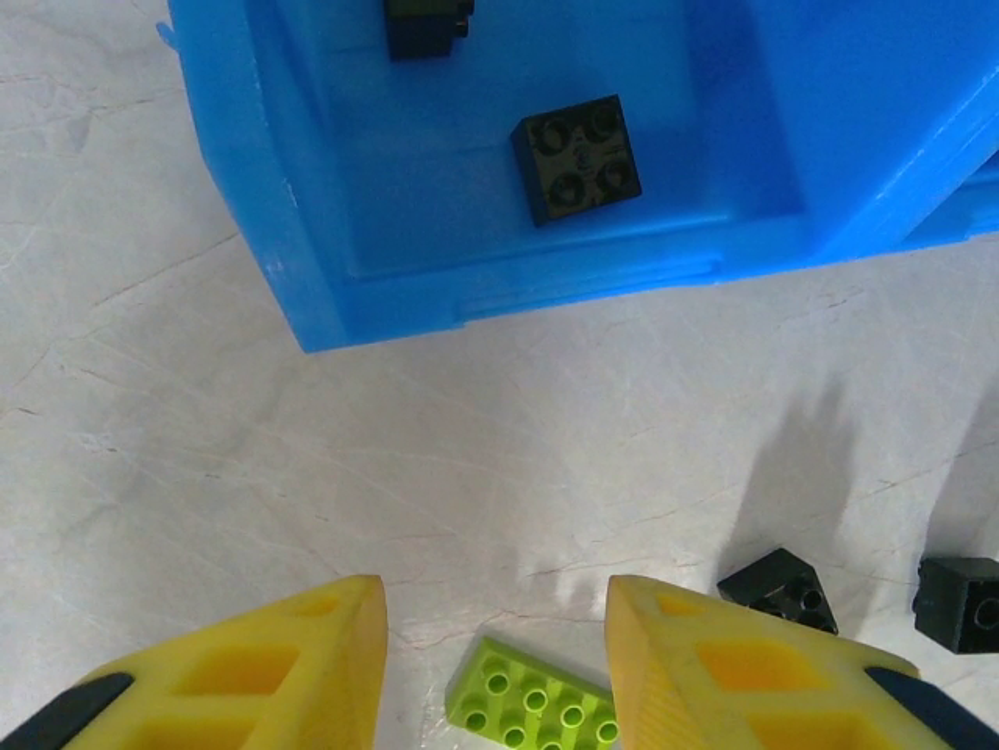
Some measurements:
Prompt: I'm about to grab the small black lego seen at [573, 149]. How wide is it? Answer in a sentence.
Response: The small black lego seen at [573, 149] measures 1.4 in across.

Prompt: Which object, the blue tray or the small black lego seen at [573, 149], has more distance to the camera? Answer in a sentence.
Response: Checking the blue tray against the small black lego seen at [573, 149], the farther from the camera turns out to be the small black lego.

